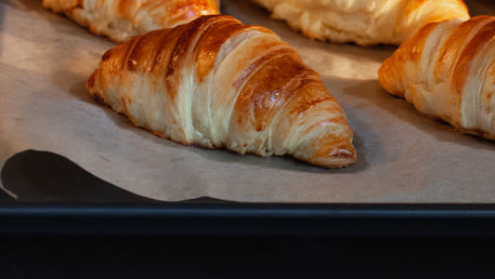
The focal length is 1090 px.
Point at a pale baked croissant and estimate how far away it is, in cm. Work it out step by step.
Position in the image: (225, 91)
Edges: (102, 59), (349, 126)
Size in the image = √((349 - 102)² + (126 - 59)²) = 256 px
Physical size ≈ 12.5 cm
Depth = focal length · physical size / size in the image = 1090 · 12.5 / 256 = 53.2 cm
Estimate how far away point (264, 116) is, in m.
0.52
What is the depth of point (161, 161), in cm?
51.7
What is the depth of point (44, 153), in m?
0.50
